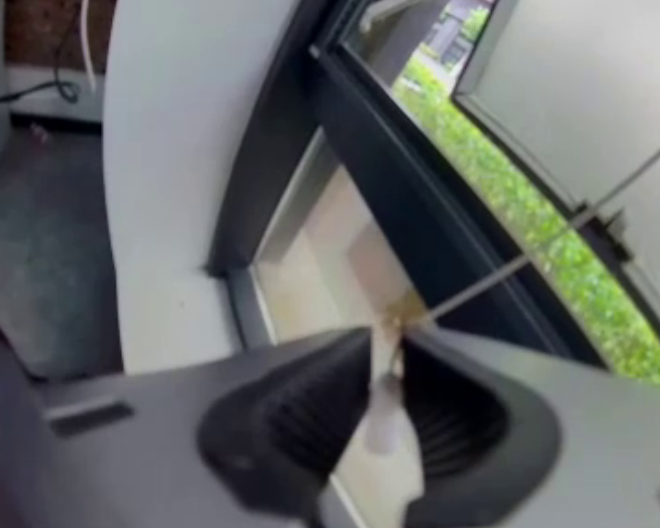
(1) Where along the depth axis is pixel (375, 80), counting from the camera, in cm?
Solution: approx. 26.6cm
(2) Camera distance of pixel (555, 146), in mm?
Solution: approx. 343mm
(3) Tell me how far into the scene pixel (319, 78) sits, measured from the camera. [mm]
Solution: approx. 333mm
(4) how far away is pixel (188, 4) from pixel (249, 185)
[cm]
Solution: approx. 36.0cm
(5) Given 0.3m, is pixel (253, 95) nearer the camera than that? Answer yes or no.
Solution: no
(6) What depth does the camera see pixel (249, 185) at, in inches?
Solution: approx. 22.7in
